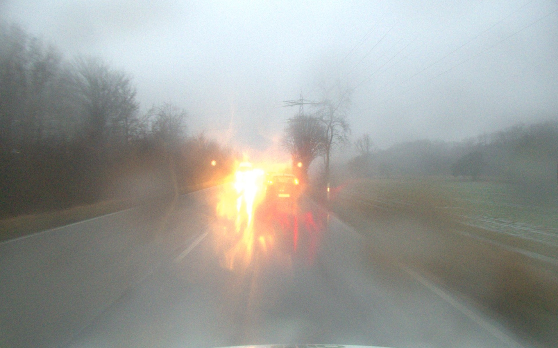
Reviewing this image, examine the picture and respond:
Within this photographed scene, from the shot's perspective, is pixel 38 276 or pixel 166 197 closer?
pixel 38 276

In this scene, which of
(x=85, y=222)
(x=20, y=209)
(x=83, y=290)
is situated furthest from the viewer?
(x=20, y=209)

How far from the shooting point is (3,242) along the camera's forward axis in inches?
382

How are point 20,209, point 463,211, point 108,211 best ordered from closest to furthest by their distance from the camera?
point 108,211
point 20,209
point 463,211

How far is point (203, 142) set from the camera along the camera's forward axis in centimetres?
5711

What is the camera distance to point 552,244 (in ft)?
59.2

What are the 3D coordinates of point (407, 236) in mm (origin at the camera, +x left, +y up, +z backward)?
(-2837, -1429, -10783)

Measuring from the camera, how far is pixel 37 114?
20.5 meters

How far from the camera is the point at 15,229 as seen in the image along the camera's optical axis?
11.5 meters

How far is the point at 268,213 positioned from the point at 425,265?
12.7 m

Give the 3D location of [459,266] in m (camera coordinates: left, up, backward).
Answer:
(-2.86, -1.49, -7.65)

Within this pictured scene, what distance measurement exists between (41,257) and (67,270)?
1.51m

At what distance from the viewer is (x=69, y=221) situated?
13.3 m

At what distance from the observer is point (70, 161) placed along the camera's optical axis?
2424 cm

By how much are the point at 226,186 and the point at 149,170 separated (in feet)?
108

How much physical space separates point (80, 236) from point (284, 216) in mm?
10595

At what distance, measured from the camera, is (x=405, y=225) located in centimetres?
1236

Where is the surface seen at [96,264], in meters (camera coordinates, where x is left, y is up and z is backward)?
(3.09, -1.47, -7.73)

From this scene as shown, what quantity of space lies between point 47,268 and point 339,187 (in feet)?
60.4

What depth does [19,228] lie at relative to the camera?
12.1 meters

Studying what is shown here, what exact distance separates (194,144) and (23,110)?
3735 centimetres

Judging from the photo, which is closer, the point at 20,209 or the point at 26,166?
the point at 20,209

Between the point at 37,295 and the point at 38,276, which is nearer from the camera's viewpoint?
the point at 37,295
